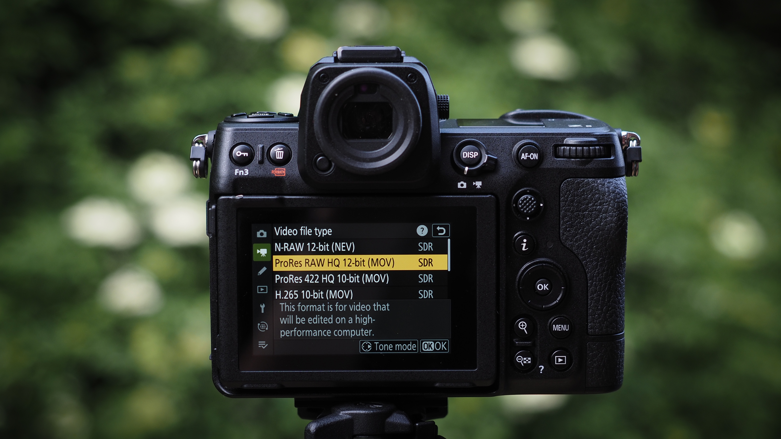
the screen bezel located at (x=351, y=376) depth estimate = 0.354 meters.
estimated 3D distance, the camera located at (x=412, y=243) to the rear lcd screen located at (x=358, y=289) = 0.024 meters.
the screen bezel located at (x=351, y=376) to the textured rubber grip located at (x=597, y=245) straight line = 0.096 meters.
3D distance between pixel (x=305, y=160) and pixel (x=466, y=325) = 0.079 meters.
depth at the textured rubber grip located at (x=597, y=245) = 0.358 meters.
